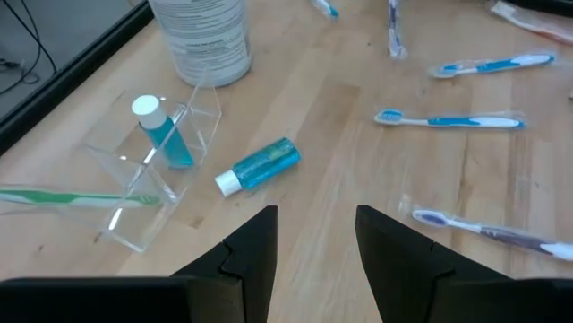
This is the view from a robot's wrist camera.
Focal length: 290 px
| the spot at pixel (191, 28) z-depth (m) | 0.304 |
| camera-to-spot at pixel (175, 85) distance (m) | 0.383 |
| camera distance the spot at pixel (286, 40) minus the spot at pixel (485, 159) (m) | 0.103 |
